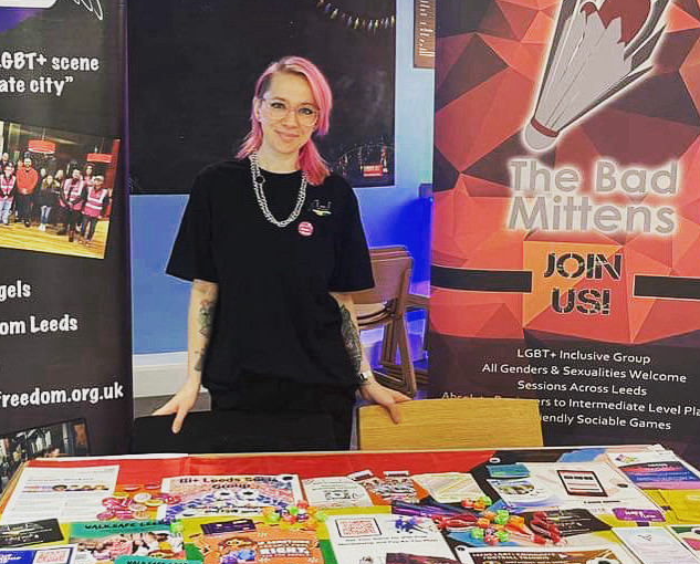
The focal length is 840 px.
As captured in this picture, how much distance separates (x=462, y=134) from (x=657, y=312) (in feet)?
2.41

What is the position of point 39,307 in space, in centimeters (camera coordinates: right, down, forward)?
(-77, 7, 205)

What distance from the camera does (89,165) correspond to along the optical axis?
80.3 inches

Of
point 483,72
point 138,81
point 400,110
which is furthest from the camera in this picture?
point 400,110

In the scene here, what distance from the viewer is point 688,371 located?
2476 millimetres

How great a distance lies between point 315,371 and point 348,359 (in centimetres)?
11

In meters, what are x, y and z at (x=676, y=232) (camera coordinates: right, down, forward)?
(0.89, -0.14, 2.42)

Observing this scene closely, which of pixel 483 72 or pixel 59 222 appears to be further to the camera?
pixel 483 72

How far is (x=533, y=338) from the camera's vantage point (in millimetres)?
2532

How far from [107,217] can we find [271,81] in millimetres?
541

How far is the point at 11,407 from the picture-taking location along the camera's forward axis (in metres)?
2.06

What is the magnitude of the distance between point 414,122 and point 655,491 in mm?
3996

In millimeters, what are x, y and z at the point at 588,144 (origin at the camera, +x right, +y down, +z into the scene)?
(664, -388, 2420)

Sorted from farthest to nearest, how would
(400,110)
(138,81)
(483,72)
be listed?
(400,110) → (138,81) → (483,72)

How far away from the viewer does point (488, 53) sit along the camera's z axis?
95.6 inches

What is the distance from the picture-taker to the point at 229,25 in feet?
14.8

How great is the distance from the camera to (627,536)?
4.91ft

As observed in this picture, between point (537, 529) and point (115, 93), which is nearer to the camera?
point (537, 529)

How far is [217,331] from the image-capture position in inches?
83.9

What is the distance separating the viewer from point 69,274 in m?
2.06

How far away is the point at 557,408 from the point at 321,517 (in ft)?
4.04

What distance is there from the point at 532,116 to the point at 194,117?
2.51m

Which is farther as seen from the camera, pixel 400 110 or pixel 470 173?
pixel 400 110
